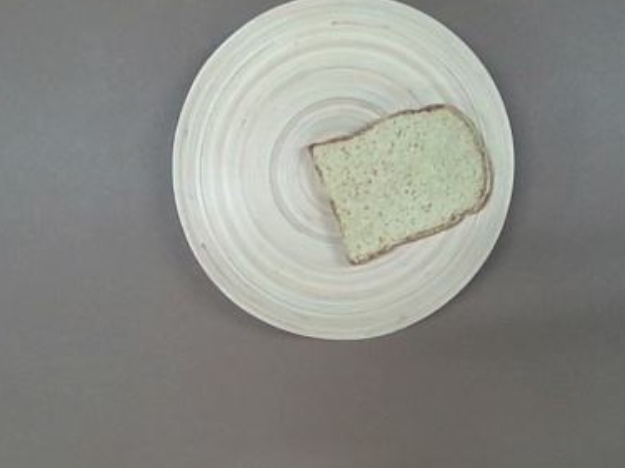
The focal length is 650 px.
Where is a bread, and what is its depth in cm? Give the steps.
Position in the image: (405, 177)
Edge pixels: (330, 206), (486, 148)
Size in pixels = sqrt((486 - 330)**2 + (206 - 148)**2) = 166 px
Actual size ~ 14.5 cm
Depth = focal length * actual size / size in pixels = 650 * 14.5 / 166 = 56.8 cm
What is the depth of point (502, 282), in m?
0.623
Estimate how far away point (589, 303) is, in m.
0.620
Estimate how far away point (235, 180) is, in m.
0.596
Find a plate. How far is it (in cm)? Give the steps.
Position in the image: (320, 67)
Edge pixels: (174, 166), (512, 166)
Size in pixels = 512 - 174 = 338 px
Actual size ~ 29.8 cm
Depth = focal length * actual size / size in pixels = 650 * 29.8 / 338 = 57.3 cm
